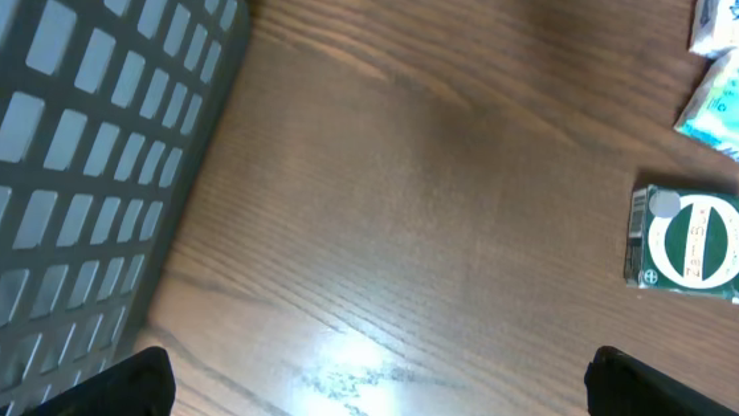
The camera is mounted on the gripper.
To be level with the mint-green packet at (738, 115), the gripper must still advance 18 centimeters.
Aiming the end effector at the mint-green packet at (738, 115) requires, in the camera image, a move up.
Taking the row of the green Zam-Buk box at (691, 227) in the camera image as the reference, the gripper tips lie below it.
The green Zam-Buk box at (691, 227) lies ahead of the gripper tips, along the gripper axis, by 16 centimeters.
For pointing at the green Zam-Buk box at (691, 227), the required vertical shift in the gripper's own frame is down.
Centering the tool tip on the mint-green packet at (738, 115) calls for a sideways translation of 22 centimeters right.
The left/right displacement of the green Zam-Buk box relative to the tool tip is 19 centimeters right.
